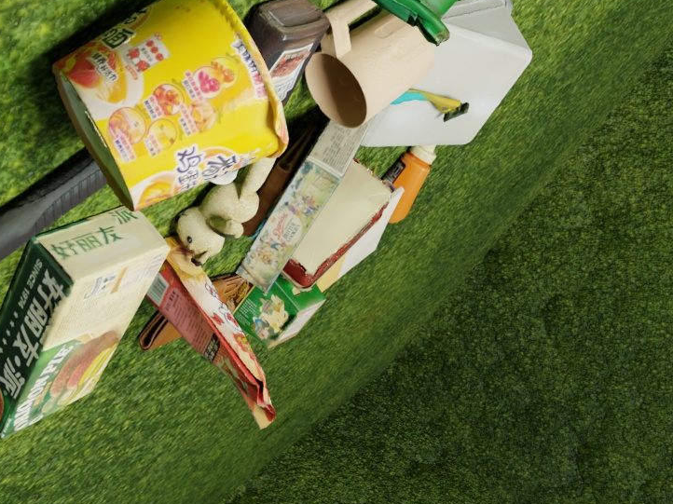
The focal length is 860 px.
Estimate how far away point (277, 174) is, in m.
0.930
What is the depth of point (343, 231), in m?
1.056
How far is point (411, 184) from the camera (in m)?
1.297
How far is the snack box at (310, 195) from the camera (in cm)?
93.6
